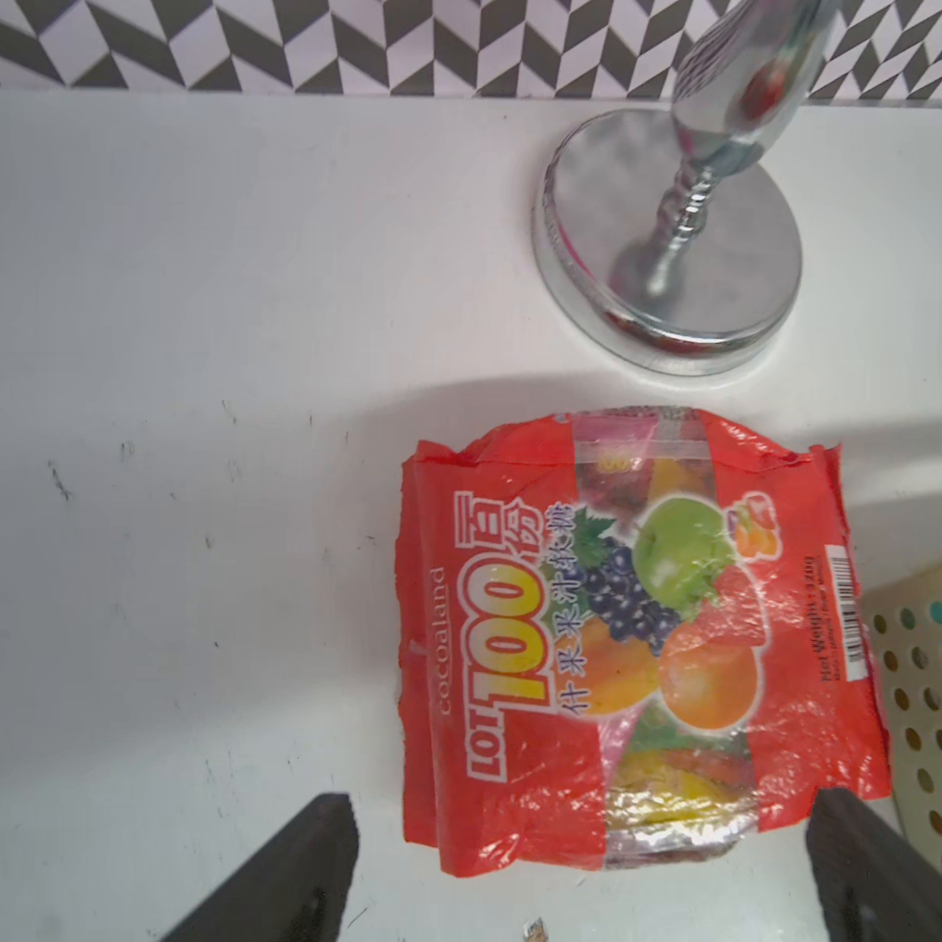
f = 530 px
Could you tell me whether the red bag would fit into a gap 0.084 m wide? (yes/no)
No.
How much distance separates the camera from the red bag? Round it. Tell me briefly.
I'd say 0.17 m.
